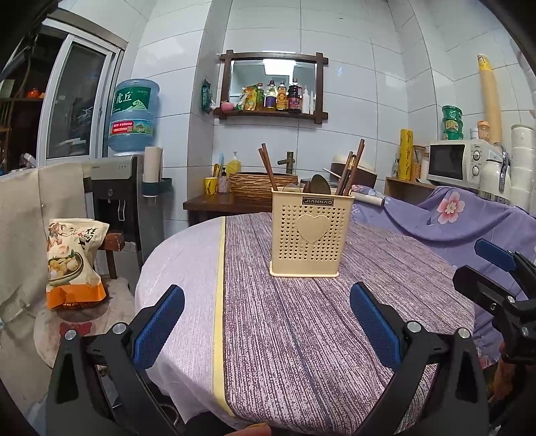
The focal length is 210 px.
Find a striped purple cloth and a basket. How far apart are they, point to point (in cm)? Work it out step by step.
Striped purple cloth: at (302, 367), depth: about 18.1 cm
Basket: at (310, 224), depth: about 33.9 cm
Gap across the image: about 15.6 cm
Depth gap = 33.9 - 18.1 = 15.8 cm
Total distance = sqrt(gap across the image^2 + depth gap^2) = sqrt(15.6^2 + 15.8^2) = 22.2 cm
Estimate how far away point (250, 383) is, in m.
0.158
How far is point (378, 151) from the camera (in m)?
1.296
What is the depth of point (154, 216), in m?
0.995
